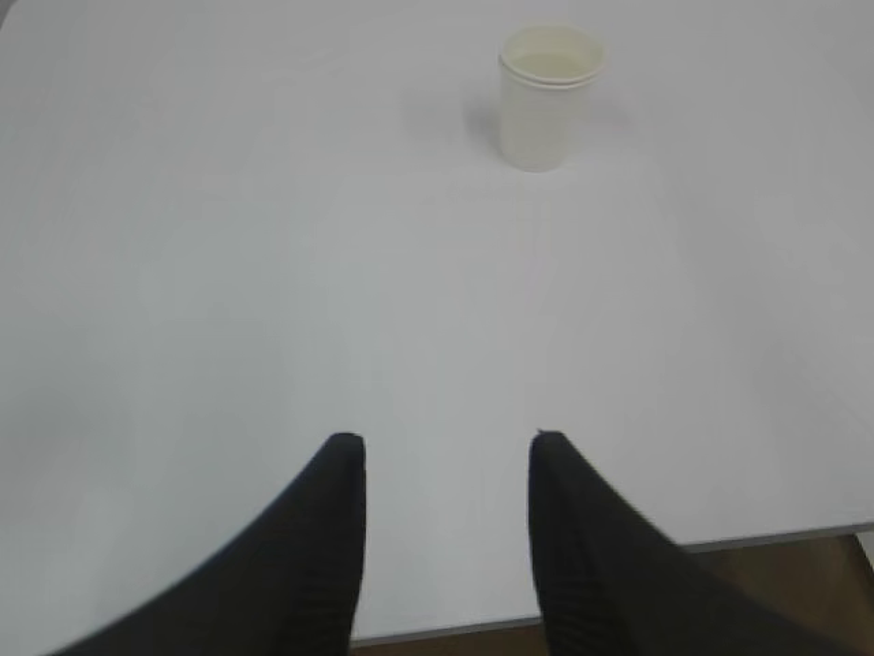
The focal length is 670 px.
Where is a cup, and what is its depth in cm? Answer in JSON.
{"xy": [551, 62], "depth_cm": 50.9}
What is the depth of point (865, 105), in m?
0.589
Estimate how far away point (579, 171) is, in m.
0.518
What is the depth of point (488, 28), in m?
0.644
